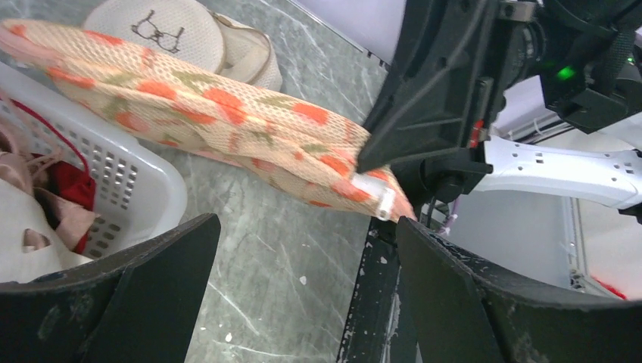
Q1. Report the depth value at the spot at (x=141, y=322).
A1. Approximately 0.086 m.

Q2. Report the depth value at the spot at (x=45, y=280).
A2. Approximately 0.074 m.

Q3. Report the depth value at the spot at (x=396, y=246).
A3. Approximately 0.488 m.

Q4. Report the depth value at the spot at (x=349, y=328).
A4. Approximately 0.413 m.

